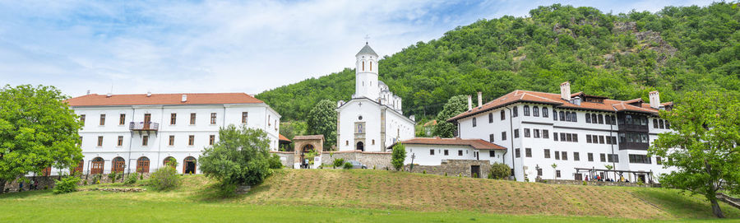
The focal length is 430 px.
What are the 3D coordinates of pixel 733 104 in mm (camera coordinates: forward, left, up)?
(27000, -22790, 464)

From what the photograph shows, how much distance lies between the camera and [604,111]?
41.1 m

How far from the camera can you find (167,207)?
24.3 meters

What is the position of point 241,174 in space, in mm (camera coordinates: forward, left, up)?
(28891, 8625, -4188)

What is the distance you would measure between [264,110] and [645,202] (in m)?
31.5

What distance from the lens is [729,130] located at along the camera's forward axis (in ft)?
83.6

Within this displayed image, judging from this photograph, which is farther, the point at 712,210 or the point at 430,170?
the point at 430,170

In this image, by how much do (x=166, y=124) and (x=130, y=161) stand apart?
4.61 m

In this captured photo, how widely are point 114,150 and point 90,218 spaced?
985 inches

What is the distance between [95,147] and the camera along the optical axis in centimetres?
4097

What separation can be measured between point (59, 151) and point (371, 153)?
2441cm

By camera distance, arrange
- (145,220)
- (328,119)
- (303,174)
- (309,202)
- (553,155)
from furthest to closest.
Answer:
(328,119), (553,155), (303,174), (309,202), (145,220)

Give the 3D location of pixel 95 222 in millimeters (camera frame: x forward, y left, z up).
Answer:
(17750, 11292, -4571)

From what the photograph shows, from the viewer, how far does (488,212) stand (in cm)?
2452

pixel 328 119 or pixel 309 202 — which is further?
pixel 328 119

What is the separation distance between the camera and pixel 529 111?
38594mm

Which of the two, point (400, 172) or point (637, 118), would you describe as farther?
point (637, 118)

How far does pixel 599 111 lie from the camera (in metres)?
41.1

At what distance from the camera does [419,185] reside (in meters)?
30.2

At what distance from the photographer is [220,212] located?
70.6ft

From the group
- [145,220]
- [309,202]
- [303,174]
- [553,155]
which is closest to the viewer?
[145,220]

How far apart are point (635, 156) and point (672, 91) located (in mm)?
42020

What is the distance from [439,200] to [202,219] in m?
14.2
